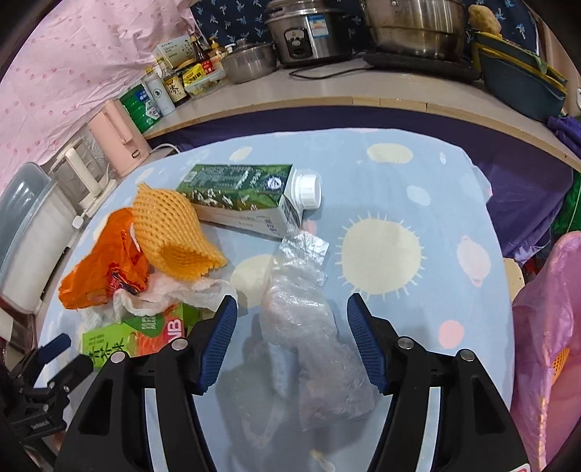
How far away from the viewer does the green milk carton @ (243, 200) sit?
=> 160 millimetres
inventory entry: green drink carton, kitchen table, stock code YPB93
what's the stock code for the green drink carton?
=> the stock code for the green drink carton is YPB93.
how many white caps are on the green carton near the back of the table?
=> just one
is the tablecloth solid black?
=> no, it's light blue with dots
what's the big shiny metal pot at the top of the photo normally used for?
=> cooking food
